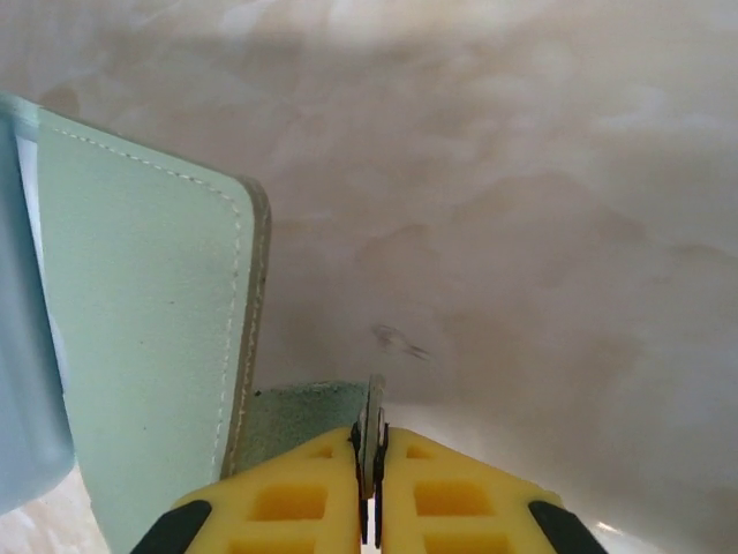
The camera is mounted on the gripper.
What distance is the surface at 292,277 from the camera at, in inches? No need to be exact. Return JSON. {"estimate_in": 5}
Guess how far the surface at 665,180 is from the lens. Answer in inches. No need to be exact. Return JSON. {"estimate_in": 4}
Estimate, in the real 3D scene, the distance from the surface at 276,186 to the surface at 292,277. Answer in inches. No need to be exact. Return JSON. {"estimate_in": 1}
